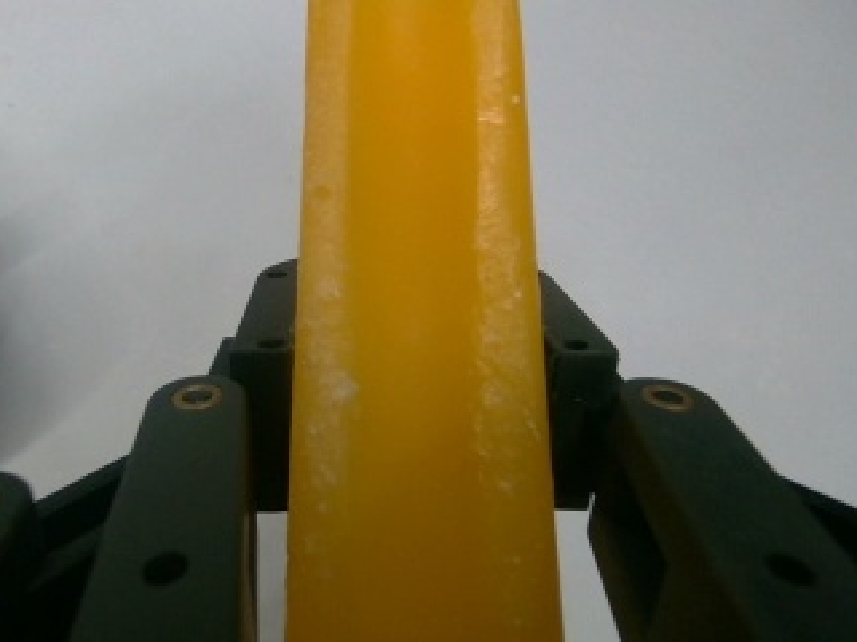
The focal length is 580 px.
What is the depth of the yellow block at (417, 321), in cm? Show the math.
Actual size ≈ 3.1 cm
Endpoints: (298, 321), (539, 321)
Apparent size = 539 - 298 = 241 px
Depth = focal length * actual size / apparent size = 580 * 3.1 / 241 = 7.5 cm
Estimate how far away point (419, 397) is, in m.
0.071
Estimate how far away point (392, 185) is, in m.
0.077
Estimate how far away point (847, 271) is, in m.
0.244
